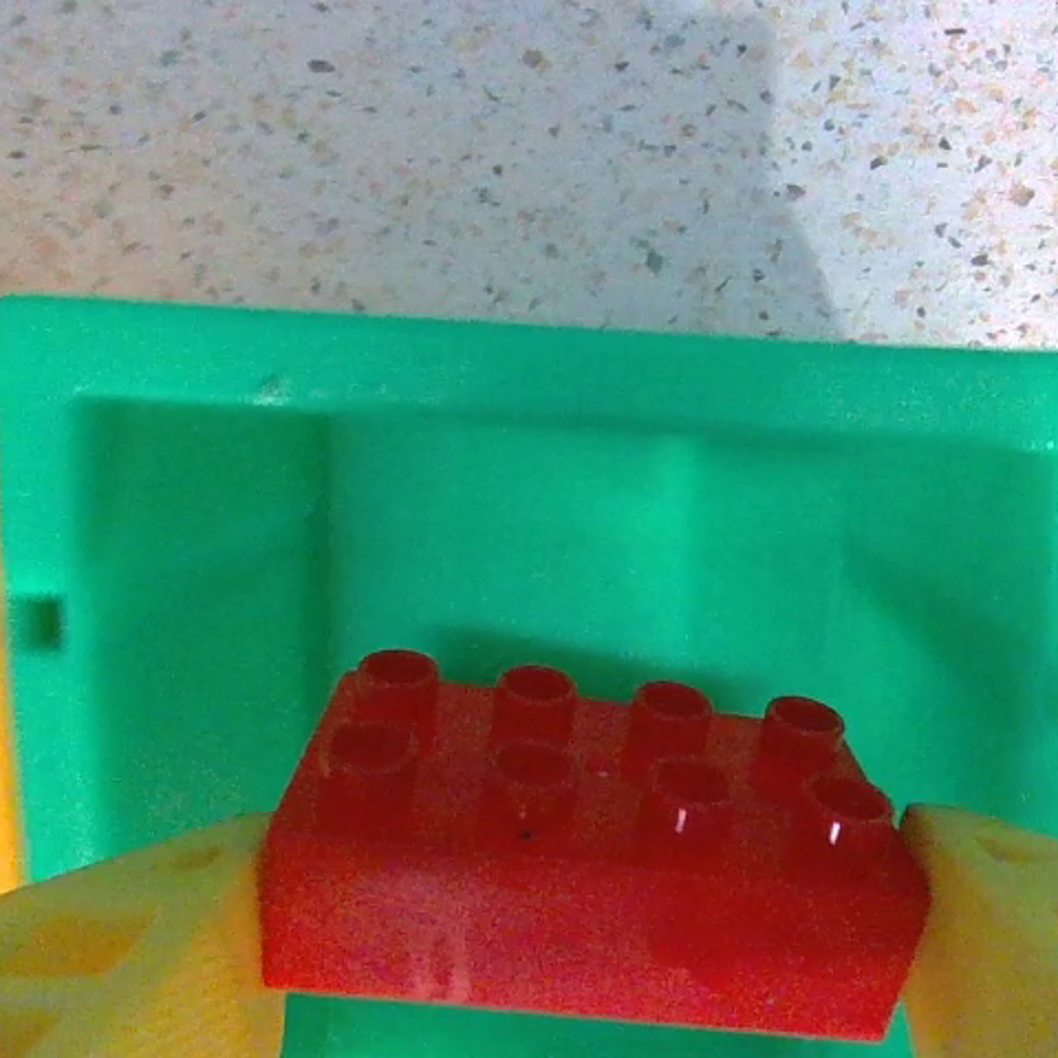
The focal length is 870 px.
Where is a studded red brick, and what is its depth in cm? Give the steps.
Pixel: (580, 827)
Endpoints: (275, 815), (921, 872)
Span in the image = √((921 - 275)² + (872 - 815)²) = 649 px
True span ≈ 6.2 cm
Distance from the camera = focal length · true span / span in the image = 870 · 6.2 / 649 = 8.3 cm
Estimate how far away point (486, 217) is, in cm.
16.1
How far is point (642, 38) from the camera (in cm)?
15.5
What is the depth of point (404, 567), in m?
0.168
